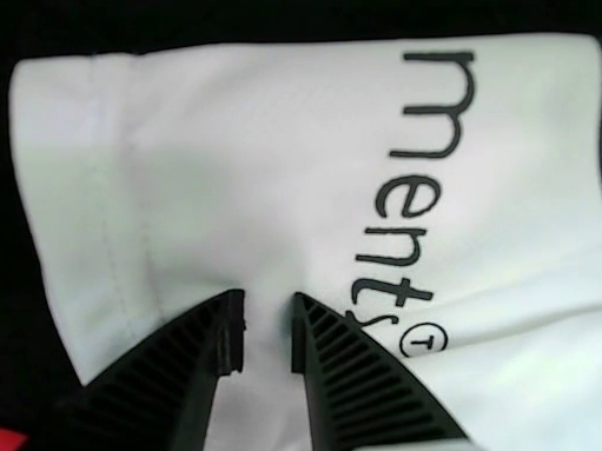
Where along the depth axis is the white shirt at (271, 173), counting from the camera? 14.3 centimetres
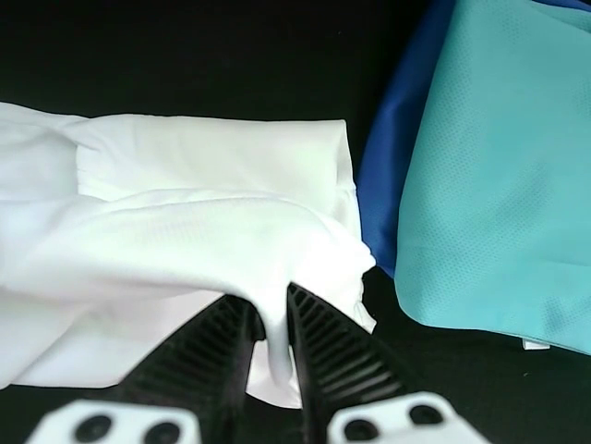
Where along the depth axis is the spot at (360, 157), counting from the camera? 21.2 centimetres
